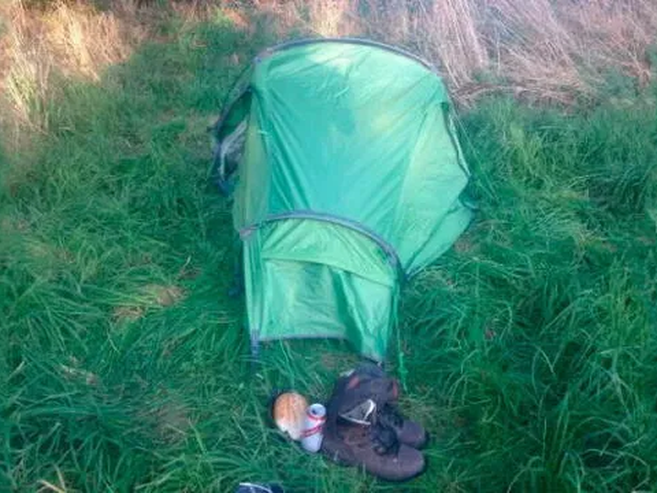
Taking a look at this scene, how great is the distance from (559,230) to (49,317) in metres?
2.93

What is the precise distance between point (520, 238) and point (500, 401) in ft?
4.32

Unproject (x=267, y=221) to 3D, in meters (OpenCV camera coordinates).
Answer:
(-0.32, -0.13, 3.49)

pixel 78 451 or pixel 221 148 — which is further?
pixel 221 148

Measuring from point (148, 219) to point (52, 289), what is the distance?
0.96 meters

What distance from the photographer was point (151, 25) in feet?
22.5

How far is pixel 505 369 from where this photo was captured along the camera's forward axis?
322 cm

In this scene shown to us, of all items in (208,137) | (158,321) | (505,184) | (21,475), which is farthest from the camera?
(208,137)

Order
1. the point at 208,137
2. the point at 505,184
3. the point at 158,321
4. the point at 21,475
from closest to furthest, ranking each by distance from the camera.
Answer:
the point at 21,475 → the point at 158,321 → the point at 505,184 → the point at 208,137

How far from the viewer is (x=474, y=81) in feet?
18.6

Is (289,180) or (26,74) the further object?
(26,74)

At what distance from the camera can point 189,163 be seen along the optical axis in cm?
489

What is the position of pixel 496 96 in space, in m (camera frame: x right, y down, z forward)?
(1.39, -1.24, 5.45)

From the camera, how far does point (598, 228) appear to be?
4082 mm

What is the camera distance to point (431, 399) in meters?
3.25

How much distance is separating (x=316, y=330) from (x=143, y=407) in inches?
37.3

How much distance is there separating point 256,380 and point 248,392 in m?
0.08

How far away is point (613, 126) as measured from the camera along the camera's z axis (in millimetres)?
4641

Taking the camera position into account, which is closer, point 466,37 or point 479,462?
point 479,462

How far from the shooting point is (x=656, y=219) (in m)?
3.73

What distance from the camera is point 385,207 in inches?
146

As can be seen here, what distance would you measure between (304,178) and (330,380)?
1.09m

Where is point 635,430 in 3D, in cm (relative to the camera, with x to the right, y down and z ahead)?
(117, 70, 251)
